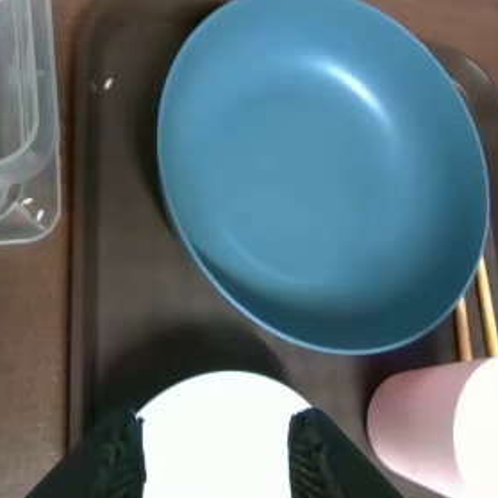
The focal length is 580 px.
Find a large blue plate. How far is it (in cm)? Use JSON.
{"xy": [322, 161], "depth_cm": 35.8}
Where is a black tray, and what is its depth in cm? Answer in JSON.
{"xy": [159, 332], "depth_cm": 30.3}
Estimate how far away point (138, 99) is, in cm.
32.6
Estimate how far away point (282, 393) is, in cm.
26.9
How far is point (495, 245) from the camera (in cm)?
39.8
